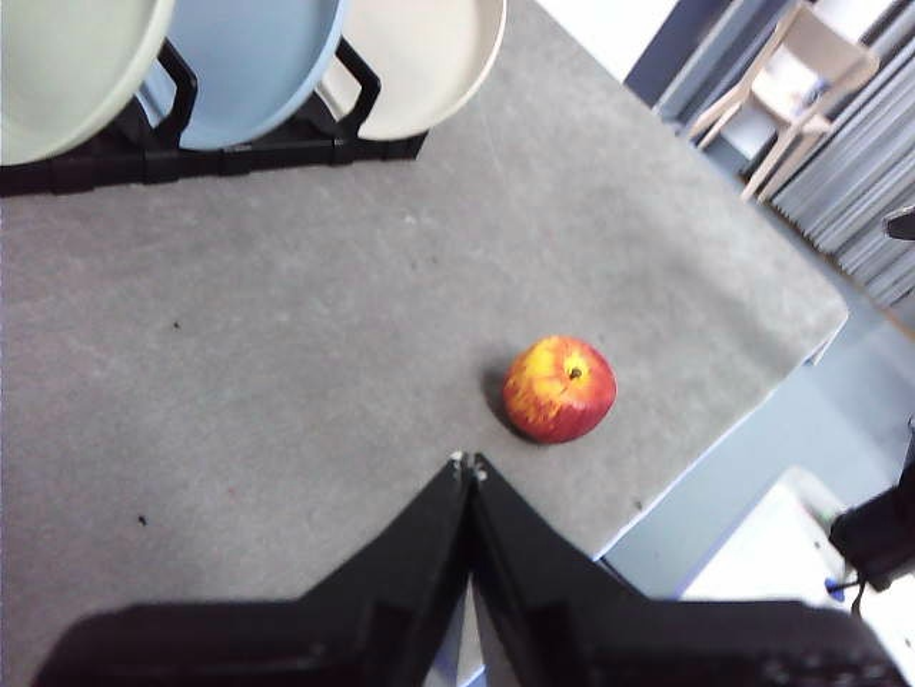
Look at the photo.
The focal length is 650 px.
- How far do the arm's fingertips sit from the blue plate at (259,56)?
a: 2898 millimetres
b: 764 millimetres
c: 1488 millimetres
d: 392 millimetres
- d
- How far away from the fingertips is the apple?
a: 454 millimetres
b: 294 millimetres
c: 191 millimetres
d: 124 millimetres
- b
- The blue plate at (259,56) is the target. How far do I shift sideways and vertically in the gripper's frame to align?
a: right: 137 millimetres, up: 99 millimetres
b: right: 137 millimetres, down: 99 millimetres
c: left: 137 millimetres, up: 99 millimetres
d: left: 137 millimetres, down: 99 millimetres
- c
